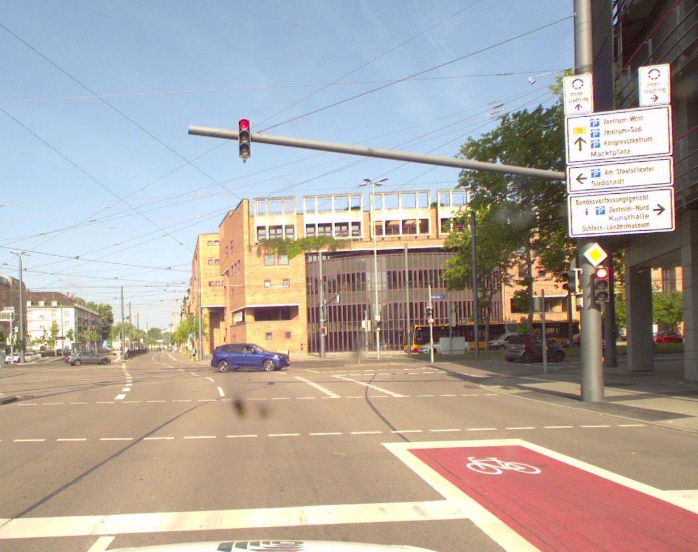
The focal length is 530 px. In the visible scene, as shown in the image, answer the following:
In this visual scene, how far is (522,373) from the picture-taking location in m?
24.6

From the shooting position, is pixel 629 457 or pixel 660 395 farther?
pixel 660 395

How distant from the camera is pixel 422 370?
26795 millimetres

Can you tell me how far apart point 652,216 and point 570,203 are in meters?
1.88

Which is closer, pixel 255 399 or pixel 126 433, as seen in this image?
pixel 126 433

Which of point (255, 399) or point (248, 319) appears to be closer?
point (255, 399)

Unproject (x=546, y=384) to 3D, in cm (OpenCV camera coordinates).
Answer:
(626, 357, 1838)

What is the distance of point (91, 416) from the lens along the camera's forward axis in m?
10.3

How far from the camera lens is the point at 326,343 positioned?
66.2 m

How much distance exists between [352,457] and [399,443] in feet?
4.15

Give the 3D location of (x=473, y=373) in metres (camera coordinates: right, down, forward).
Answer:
(5.40, 4.41, 24.81)

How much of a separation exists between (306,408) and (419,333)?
4089cm

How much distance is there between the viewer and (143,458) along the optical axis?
256 inches

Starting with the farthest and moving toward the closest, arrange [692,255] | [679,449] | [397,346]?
[397,346] > [692,255] > [679,449]

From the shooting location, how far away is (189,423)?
31.4 ft

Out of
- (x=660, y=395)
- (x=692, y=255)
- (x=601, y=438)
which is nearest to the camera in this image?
(x=601, y=438)

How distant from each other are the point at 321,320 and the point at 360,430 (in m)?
50.2

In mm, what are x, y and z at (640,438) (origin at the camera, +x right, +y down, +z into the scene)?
(4363, 2509, 8795)

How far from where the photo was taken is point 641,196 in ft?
46.0

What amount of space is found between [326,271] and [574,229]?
53.7m

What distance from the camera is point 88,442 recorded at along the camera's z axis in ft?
24.3

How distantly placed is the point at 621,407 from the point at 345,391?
7.33m

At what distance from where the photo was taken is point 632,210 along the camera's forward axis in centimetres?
1401
